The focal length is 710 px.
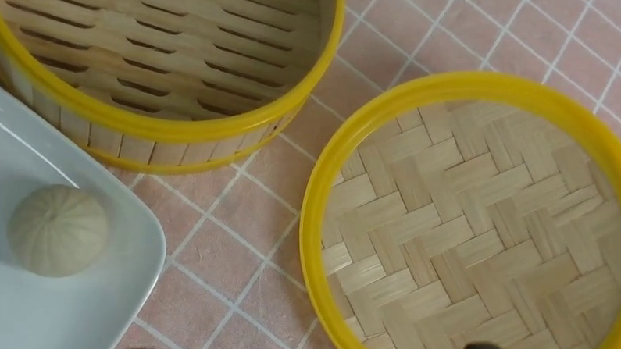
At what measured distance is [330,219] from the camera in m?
0.47

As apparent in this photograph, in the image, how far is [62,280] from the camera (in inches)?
15.88

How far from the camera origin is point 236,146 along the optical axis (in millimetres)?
438

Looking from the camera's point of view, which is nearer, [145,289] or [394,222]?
[145,289]

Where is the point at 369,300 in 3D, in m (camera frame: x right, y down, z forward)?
(0.038, 0.082, 0.457)

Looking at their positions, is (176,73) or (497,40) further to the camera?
(497,40)

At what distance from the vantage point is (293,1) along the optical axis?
497 mm

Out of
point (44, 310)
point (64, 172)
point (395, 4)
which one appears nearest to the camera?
point (44, 310)

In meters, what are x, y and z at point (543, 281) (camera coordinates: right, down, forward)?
(0.150, 0.069, 0.462)

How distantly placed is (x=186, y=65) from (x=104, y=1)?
65mm

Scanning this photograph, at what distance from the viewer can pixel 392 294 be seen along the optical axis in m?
0.46

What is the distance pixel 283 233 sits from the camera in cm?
46.4

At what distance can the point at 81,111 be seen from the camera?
0.39m

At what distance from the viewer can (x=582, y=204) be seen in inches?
18.55

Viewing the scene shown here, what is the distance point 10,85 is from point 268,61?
0.532 feet

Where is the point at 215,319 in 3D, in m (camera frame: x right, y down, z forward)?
(-0.058, 0.089, 0.426)

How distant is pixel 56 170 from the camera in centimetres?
42.5

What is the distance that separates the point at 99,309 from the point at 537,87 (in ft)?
1.02

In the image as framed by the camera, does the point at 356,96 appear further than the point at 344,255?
Yes

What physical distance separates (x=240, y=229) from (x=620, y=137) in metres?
0.32

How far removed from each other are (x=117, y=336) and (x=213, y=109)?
15.4cm

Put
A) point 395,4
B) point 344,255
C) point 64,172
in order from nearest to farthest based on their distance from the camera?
point 64,172 → point 344,255 → point 395,4

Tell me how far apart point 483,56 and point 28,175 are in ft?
1.15
